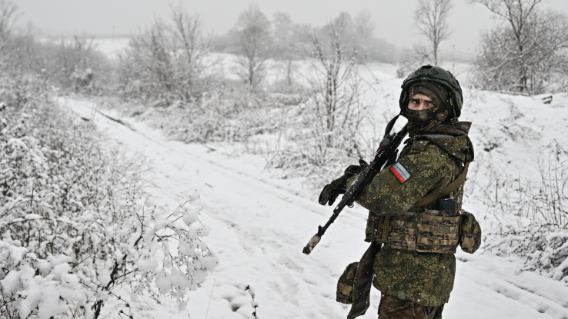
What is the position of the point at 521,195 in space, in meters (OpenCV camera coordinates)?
(4.39, 0.67, 5.92)

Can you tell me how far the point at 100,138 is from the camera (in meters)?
11.1

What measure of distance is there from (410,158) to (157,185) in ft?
20.5

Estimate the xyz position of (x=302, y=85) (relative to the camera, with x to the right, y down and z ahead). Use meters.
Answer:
(0.56, -2.22, 9.94)

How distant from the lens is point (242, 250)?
14.2ft

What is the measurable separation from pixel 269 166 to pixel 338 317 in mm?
5925

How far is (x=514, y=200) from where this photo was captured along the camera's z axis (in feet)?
18.9

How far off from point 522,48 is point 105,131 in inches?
721

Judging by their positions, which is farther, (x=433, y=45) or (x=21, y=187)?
(x=433, y=45)

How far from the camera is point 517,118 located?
28.4 ft

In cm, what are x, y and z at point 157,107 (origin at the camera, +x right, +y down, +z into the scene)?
(-763, -312, 2045)

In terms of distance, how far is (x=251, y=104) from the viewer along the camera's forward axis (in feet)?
55.3

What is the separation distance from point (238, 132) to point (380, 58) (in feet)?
84.0

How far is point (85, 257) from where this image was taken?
3648mm

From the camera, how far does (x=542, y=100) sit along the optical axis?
31.4ft

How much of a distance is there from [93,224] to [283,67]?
94.1ft

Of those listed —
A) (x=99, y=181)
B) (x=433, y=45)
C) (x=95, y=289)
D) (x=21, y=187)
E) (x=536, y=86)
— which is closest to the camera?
(x=95, y=289)

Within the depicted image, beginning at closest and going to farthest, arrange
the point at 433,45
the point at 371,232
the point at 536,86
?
the point at 371,232 < the point at 536,86 < the point at 433,45

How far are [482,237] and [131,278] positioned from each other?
4.31m

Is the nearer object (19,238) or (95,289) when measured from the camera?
(95,289)

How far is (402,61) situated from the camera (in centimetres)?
1783

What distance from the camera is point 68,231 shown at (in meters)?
3.77

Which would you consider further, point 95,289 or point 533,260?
point 533,260
